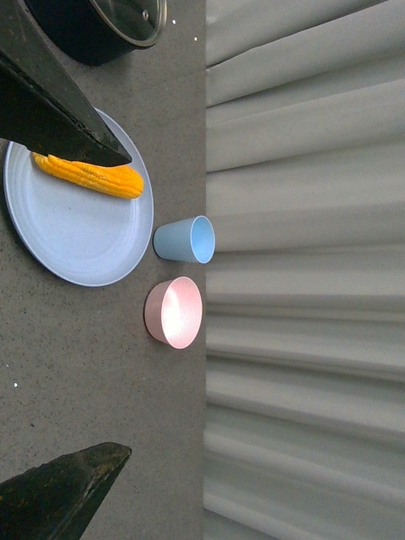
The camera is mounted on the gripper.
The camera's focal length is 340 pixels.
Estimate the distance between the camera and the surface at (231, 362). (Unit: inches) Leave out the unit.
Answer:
28.4
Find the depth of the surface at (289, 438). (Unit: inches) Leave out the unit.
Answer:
25.6
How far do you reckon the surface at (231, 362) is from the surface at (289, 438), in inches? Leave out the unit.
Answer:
7.2
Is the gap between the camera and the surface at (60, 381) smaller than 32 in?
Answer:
Yes
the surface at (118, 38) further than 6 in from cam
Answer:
Yes
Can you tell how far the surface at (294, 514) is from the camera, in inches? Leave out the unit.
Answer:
24.5
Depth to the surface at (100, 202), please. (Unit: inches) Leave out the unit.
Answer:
17.9
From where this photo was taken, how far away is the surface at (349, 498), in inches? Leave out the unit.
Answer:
22.8
